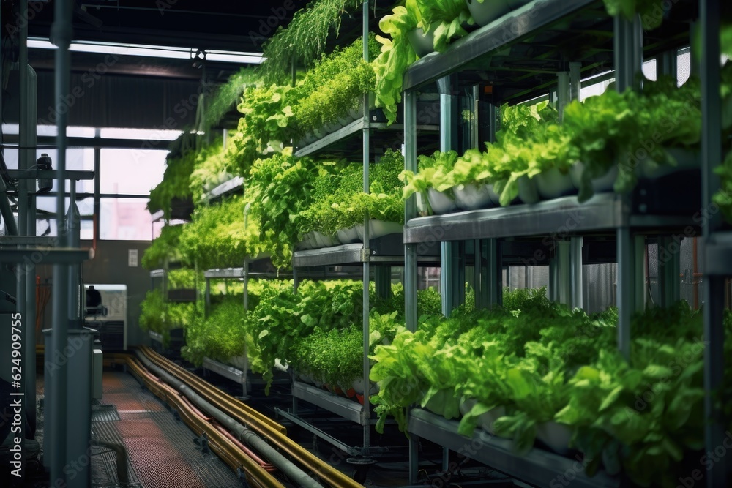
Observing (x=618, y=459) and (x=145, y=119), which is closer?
(x=618, y=459)

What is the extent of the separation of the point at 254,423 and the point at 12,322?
2.66 metres

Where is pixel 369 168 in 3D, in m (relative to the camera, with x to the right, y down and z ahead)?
(0.02, -0.56, 6.07)

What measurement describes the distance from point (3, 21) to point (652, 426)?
20.7 ft

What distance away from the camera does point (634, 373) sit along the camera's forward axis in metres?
2.79

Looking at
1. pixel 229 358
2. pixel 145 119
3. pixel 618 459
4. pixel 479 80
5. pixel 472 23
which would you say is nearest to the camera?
pixel 618 459

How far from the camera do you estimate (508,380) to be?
321 centimetres

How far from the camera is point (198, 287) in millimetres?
11508

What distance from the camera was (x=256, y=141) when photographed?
8.09 meters

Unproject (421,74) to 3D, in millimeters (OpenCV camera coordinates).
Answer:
(305, -934, 4547)

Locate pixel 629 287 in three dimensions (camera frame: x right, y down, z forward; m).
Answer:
(0.95, 0.16, 2.97)

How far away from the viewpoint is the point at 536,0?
11.1 feet

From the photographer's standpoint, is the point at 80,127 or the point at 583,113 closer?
the point at 583,113

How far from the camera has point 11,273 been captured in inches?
228

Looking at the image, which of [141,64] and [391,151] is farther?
[141,64]

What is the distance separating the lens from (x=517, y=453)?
331 cm

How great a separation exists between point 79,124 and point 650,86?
1349 centimetres

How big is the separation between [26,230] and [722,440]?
489cm

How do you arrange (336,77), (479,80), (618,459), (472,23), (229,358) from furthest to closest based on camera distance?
1. (229,358)
2. (336,77)
3. (479,80)
4. (472,23)
5. (618,459)

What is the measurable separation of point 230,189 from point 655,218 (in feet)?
25.3

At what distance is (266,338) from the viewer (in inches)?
277

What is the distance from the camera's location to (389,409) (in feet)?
15.9

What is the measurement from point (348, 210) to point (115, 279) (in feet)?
35.7
